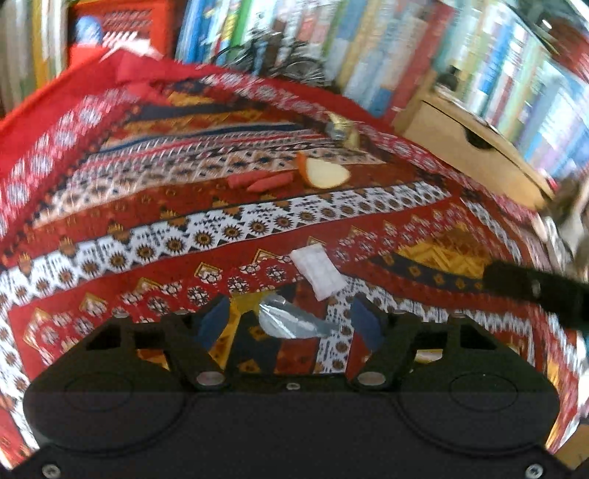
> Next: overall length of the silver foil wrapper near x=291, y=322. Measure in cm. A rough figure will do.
5
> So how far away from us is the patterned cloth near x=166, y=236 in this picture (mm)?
196
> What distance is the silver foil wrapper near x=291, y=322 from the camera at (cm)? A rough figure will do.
19
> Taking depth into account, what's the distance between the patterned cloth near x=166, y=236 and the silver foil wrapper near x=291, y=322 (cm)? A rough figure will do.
11
